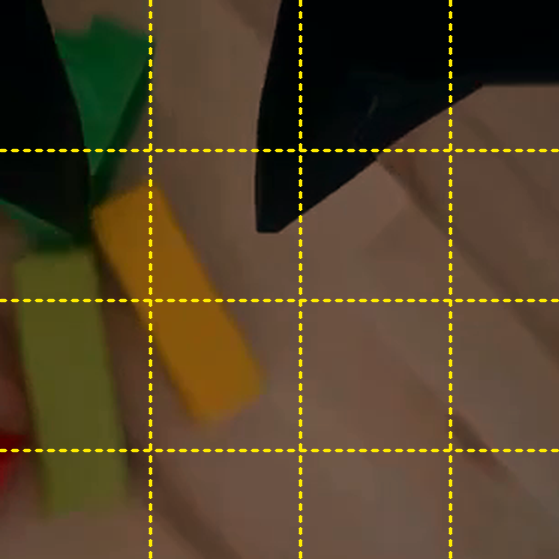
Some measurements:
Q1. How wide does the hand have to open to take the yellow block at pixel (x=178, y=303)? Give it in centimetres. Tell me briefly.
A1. Somewhere near 2.4 cm.

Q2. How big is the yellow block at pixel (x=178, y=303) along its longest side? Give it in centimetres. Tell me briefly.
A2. Around 7.4 cm, longest side.

